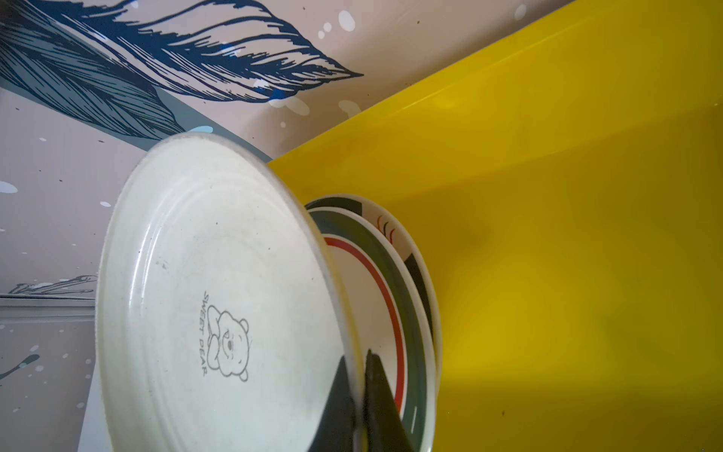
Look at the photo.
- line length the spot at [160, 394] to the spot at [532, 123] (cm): 28
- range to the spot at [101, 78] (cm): 21
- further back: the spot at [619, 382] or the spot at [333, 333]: spot at [619, 382]
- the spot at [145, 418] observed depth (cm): 16
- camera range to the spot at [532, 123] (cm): 15
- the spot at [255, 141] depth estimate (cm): 29
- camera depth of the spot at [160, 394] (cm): 16
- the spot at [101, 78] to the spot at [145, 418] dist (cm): 24
